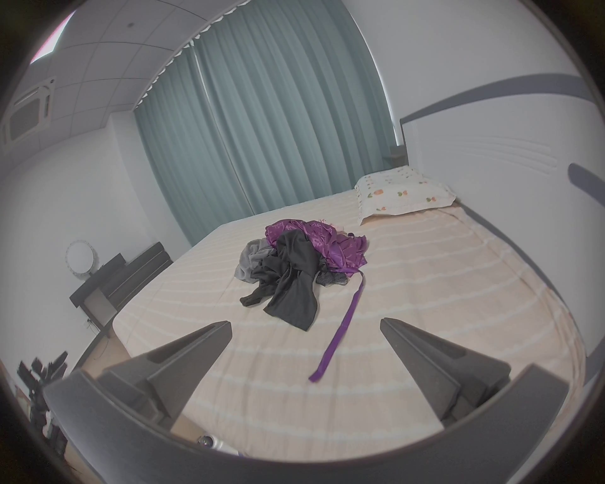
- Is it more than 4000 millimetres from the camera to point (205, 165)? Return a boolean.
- false
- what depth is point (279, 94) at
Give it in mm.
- The camera is 1217 millimetres from point (279, 94).
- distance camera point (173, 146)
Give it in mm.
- The camera is 1726 millimetres from point (173, 146).
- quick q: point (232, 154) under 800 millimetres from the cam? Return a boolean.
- false
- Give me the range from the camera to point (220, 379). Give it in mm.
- It's roughly 280 millimetres from the lens.
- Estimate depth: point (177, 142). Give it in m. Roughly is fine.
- 1.68 metres.
